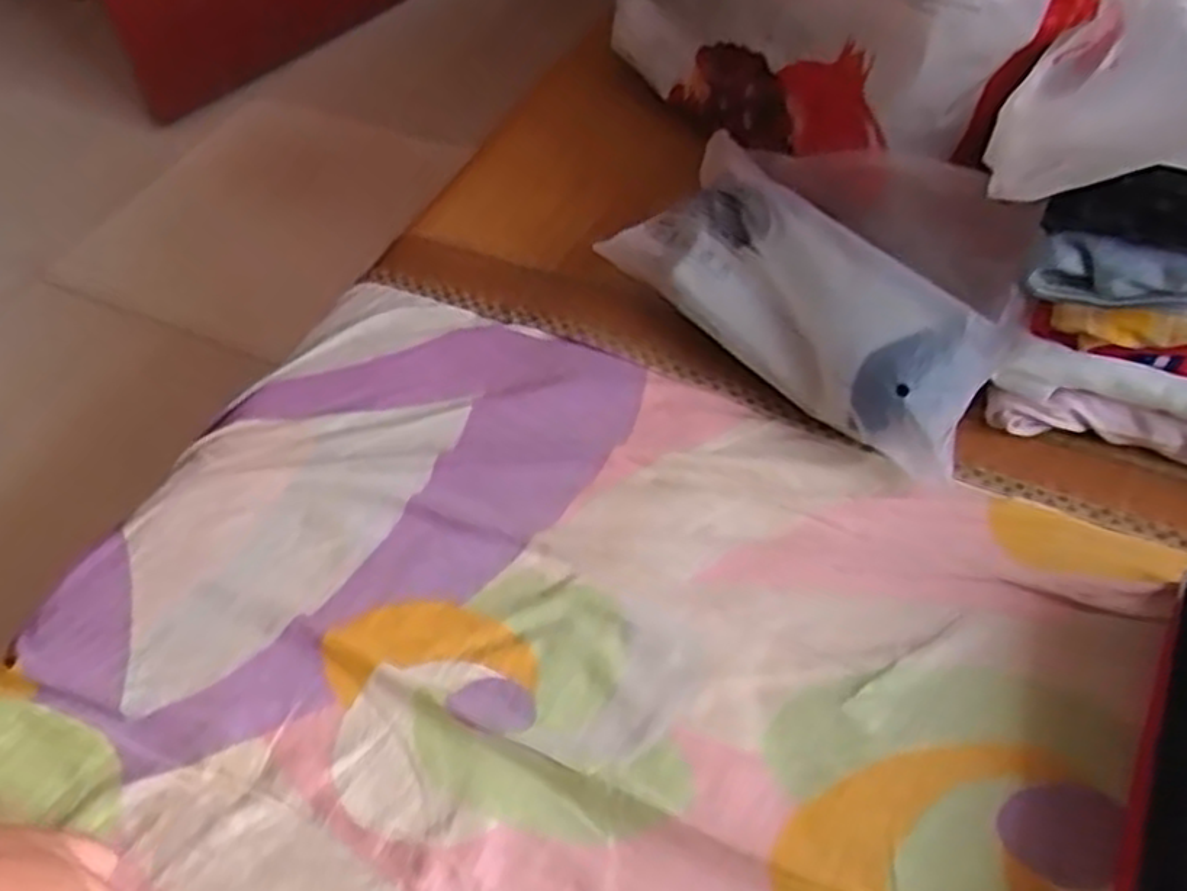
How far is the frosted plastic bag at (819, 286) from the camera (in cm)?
65.3
